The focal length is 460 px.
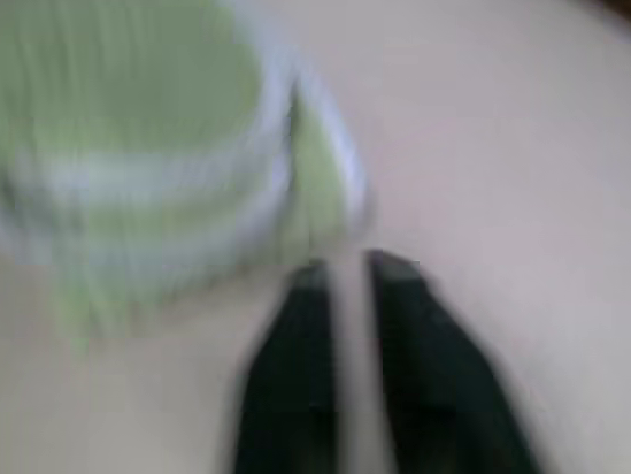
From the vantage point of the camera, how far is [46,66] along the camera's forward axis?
18.4cm

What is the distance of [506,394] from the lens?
0.06 metres

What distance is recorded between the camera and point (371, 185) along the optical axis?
18.9cm

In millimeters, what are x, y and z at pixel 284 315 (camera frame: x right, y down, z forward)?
(-5, 13, 74)

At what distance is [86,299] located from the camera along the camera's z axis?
0.443ft

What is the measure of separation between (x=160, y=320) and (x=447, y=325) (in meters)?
0.10

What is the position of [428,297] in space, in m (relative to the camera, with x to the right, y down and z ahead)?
(0.019, 0.010, 0.076)

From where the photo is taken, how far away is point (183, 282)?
0.473 feet

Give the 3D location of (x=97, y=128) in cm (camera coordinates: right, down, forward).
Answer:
(-8.1, -4.0, 16.6)

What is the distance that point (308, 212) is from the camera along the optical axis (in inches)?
6.82

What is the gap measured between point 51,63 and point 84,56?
0.045 feet

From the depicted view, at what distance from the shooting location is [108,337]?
0.434ft

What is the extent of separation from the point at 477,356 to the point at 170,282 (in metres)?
0.10

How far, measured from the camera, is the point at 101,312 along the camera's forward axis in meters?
0.13

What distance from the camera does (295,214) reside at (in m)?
0.17
